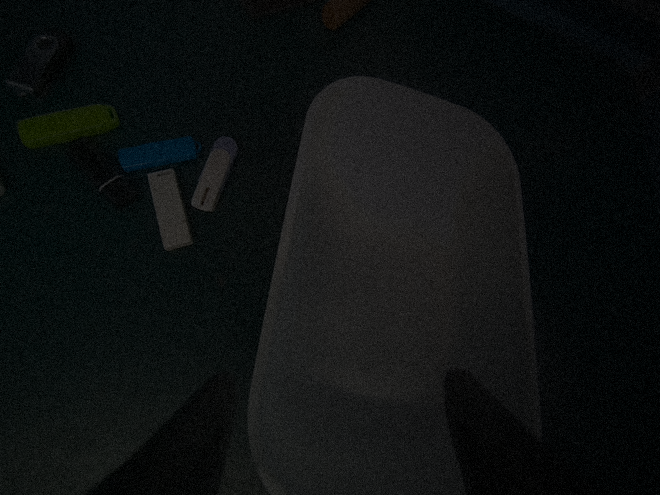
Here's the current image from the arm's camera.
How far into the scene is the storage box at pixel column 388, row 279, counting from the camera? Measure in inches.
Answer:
9 inches
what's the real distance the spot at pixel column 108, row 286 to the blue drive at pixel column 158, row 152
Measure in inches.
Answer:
4 inches
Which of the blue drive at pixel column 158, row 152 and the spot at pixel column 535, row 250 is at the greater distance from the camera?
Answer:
The spot at pixel column 535, row 250
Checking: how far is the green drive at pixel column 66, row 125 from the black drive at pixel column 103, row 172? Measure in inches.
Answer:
2 inches
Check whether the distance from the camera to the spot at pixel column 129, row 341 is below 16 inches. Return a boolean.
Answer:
True
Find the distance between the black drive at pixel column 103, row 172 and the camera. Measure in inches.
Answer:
8 inches
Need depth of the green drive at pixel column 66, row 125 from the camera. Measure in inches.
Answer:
8 inches
